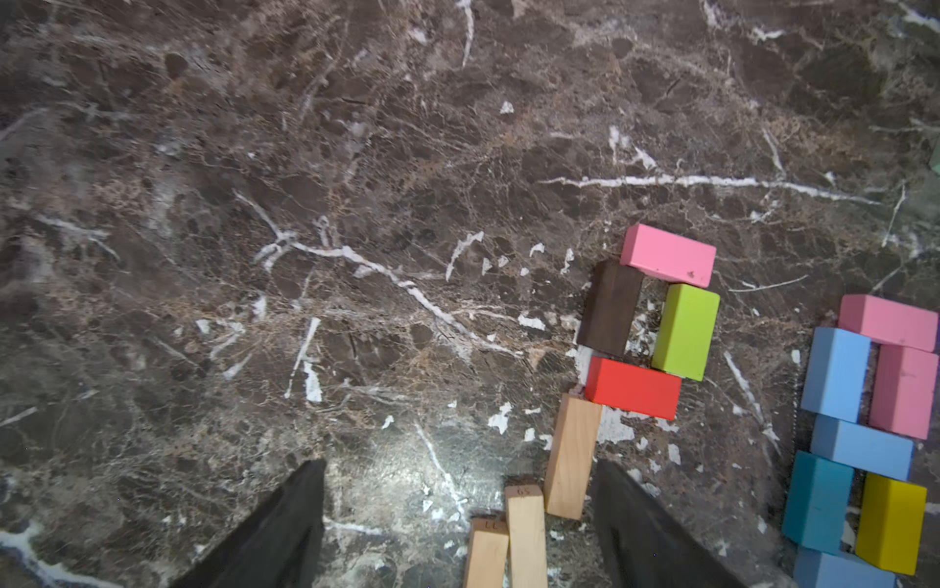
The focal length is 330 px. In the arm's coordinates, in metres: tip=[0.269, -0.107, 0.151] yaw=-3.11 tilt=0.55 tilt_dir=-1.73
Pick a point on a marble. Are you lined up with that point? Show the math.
Marble: at (321, 199)
Going straight down, the gripper lands at: (436, 382)
Offset right in the image ≈ -0.083 m
Offset up in the image ≈ 0.124 m
Image right, in the arm's axes = (cos(yaw), sin(yaw)) = (cos(-3.11), sin(-3.11)) = (-1.000, -0.032)
Image up, in the arm's axes = (-sin(yaw), cos(yaw)) = (0.032, -1.000)
Move = offset right × image right + offset up × image up = -0.083 × (-1.000, -0.032) + 0.124 × (0.032, -1.000) = (0.087, -0.121) m
New position = tip + move = (0.269, -0.107) + (0.087, -0.121) = (0.356, -0.228) m
Length of the move = √(0.087² + (-0.121)²) = 0.149 m
Lined up (within 0.02 m)? 0.149 ≥ 0.02, so no
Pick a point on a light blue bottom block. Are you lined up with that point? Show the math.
Light blue bottom block: at (824, 570)
Going straight down, the gripper lands at: (436, 382)
Offset right in the image ≈ 0.275 m
Offset up in the image ≈ -0.125 m
Image right, in the arm's axes = (cos(yaw), sin(yaw)) = (cos(-3.11), sin(-3.11)) = (-1.000, -0.032)
Image up, in the arm's axes = (-sin(yaw), cos(yaw)) = (0.032, -1.000)
Move = offset right × image right + offset up × image up = 0.275 × (-1.000, -0.032) + (-0.125) × (0.032, -1.000) = (-0.279, 0.116) m
New position = tip + move = (0.269, -0.107) + (-0.279, 0.116) = (-0.010, 0.009) m
Length of the move = √((-0.279)² + 0.116²) = 0.302 m
Lined up (within 0.02 m)? 0.302 ≥ 0.02, so no
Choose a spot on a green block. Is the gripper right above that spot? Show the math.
Green block: at (690, 313)
Going straight down, the gripper lands at: (436, 382)
Offset right in the image ≈ 0.181 m
Offset up in the image ≈ 0.046 m
Image right, in the arm's axes = (cos(yaw), sin(yaw)) = (cos(-3.11), sin(-3.11)) = (-1.000, -0.032)
Image up, in the arm's axes = (-sin(yaw), cos(yaw)) = (0.032, -1.000)
Move = offset right × image right + offset up × image up = 0.181 × (-1.000, -0.032) + 0.046 × (0.032, -1.000) = (-0.180, -0.052) m
New position = tip + move = (0.269, -0.107) + (-0.180, -0.052) = (0.089, -0.159) m
Length of the move = √((-0.180)² + (-0.052)²) = 0.187 m
Lined up (within 0.02 m)? 0.187 ≥ 0.02, so no
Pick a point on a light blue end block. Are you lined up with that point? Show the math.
Light blue end block: at (840, 350)
Going straight down, the gripper lands at: (436, 382)
Offset right in the image ≈ 0.295 m
Offset up in the image ≈ 0.021 m
Image right, in the arm's axes = (cos(yaw), sin(yaw)) = (cos(-3.11), sin(-3.11)) = (-1.000, -0.032)
Image up, in the arm's axes = (-sin(yaw), cos(yaw)) = (0.032, -1.000)
Move = offset right × image right + offset up × image up = 0.295 × (-1.000, -0.032) + 0.021 × (0.032, -1.000) = (-0.294, -0.030) m
New position = tip + move = (0.269, -0.107) + (-0.294, -0.030) = (-0.025, -0.137) m
Length of the move = √((-0.294)² + (-0.030)²) = 0.296 m
Lined up (within 0.02 m)? 0.296 ≥ 0.02, so no
